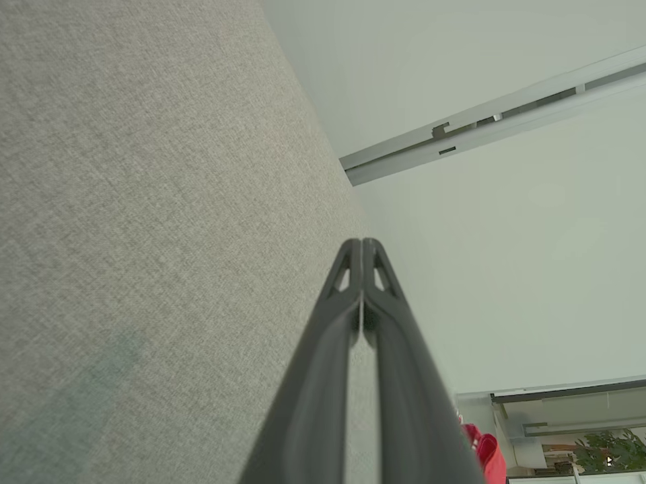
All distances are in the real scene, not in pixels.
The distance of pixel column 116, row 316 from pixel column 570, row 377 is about 128.9 cm.
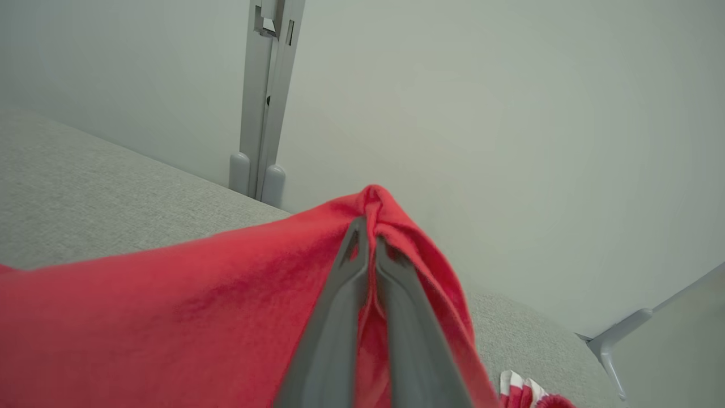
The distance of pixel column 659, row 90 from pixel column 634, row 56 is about 7.2 cm.
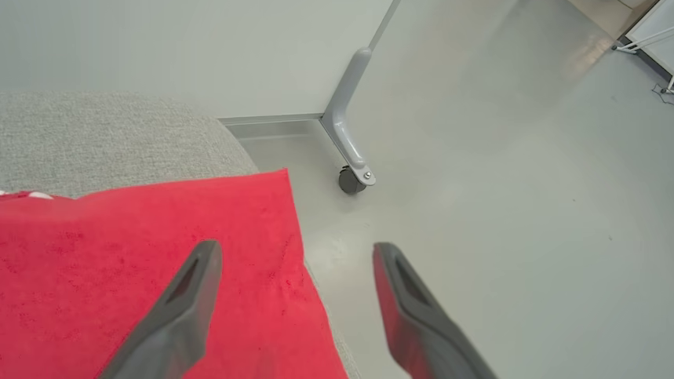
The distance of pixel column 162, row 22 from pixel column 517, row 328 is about 81.0 cm.
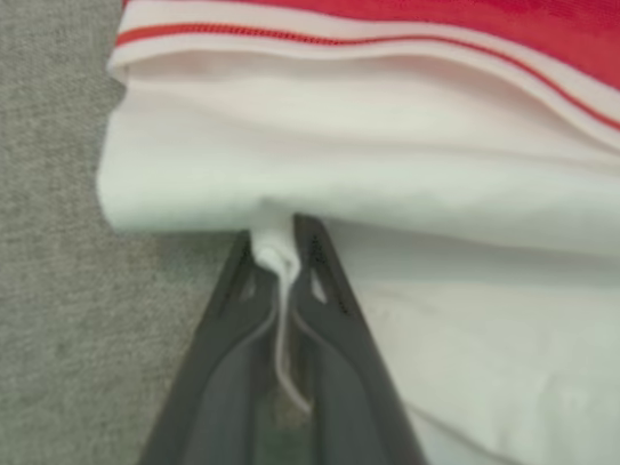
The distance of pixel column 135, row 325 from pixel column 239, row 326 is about 2.5 cm.
